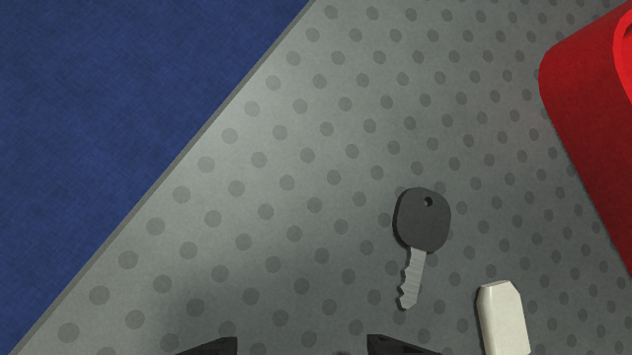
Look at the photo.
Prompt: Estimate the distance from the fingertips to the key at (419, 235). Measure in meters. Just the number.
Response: 0.062

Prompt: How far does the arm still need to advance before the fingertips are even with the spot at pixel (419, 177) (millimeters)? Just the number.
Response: 47

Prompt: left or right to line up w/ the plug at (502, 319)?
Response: right

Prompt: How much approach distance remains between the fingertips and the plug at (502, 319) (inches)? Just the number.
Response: 1.2

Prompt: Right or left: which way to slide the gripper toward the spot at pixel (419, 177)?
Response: right

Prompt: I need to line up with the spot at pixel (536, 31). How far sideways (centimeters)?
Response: 11.1 right

